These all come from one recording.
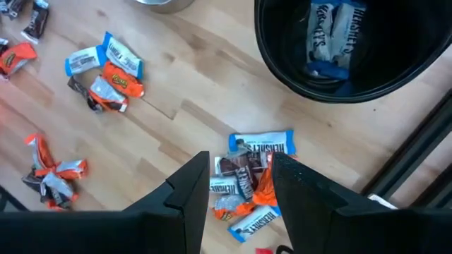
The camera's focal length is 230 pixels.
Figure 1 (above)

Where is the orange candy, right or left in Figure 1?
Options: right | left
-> left
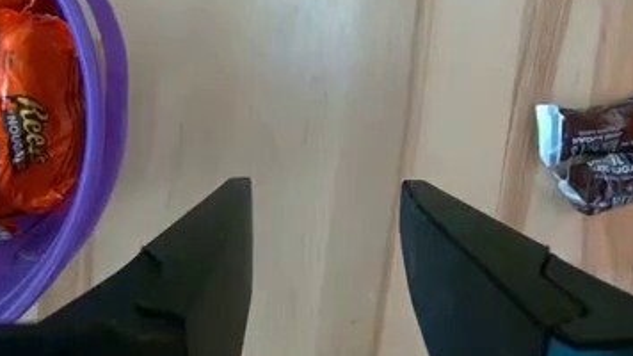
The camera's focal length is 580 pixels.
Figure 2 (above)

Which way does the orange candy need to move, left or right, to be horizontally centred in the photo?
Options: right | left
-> right
